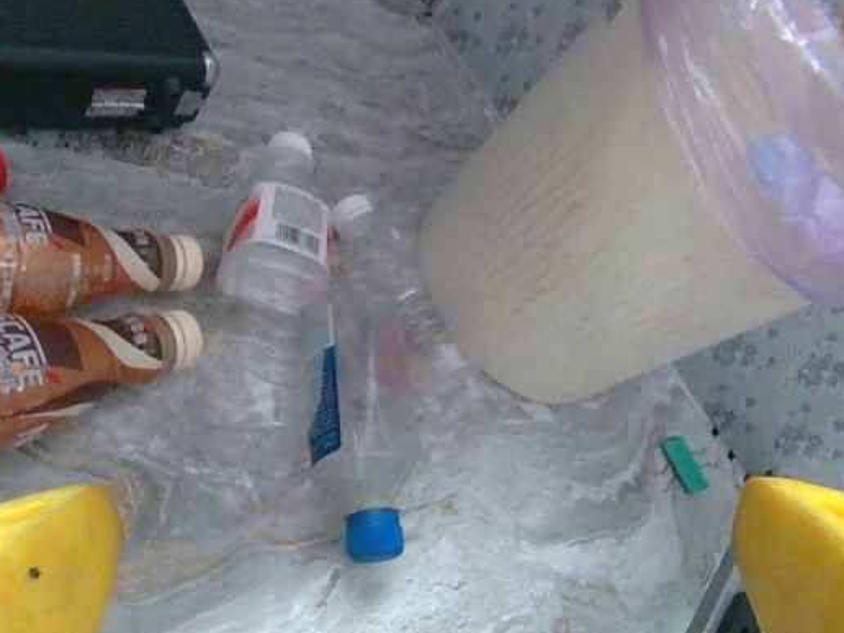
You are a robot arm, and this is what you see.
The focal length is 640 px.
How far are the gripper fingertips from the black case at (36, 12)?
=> 37.2 centimetres
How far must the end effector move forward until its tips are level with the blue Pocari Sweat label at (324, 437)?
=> 21.3 centimetres
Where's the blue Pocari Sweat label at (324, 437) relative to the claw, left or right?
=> left
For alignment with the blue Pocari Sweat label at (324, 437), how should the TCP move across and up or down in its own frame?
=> 5.3 centimetres left, 16.0 centimetres down
